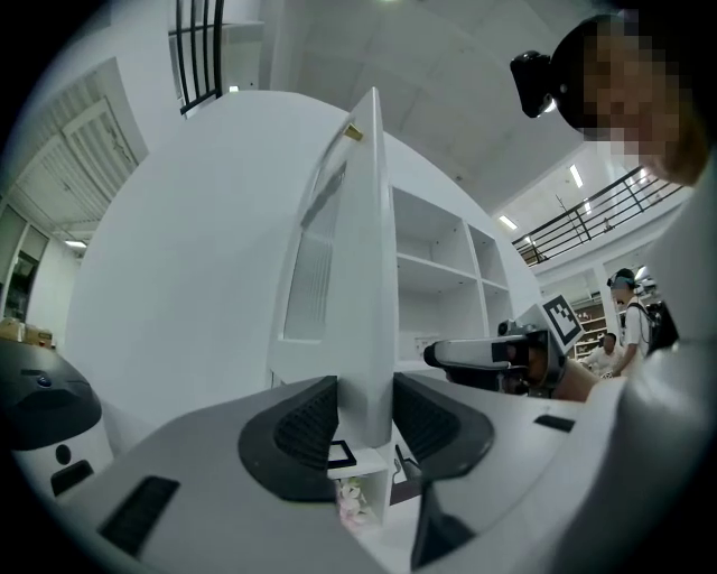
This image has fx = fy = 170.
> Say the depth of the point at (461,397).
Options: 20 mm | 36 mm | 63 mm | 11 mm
63 mm
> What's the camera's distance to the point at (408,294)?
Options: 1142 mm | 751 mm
751 mm
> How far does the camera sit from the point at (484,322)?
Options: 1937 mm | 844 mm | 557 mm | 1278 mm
557 mm
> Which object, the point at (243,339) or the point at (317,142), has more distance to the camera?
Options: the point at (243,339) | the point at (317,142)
the point at (317,142)
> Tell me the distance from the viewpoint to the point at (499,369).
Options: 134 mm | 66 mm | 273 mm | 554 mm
134 mm
